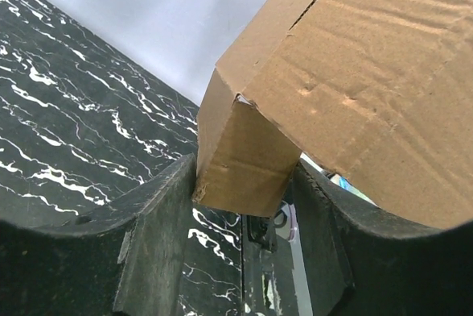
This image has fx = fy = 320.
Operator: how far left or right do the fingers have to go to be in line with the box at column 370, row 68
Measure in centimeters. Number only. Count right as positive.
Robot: 3.9
